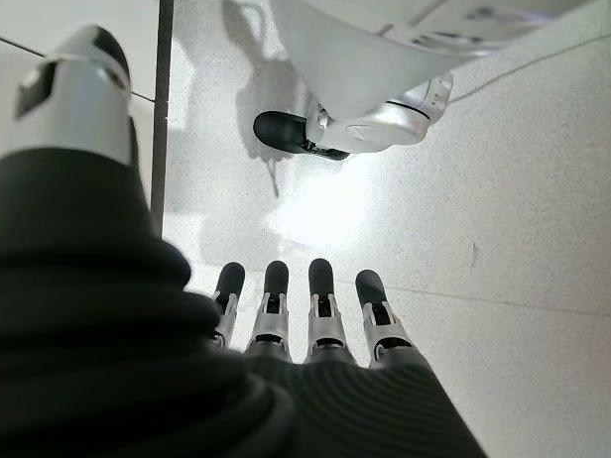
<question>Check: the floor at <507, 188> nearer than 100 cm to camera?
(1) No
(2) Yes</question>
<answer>2</answer>
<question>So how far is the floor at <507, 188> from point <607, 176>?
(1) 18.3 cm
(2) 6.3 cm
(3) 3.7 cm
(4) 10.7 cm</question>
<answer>1</answer>
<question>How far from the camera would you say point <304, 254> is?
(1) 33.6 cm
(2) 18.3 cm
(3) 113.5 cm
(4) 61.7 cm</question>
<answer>4</answer>
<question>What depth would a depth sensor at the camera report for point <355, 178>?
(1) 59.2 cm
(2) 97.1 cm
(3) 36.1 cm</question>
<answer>1</answer>
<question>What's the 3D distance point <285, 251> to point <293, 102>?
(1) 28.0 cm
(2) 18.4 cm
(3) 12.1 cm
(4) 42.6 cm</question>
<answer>1</answer>
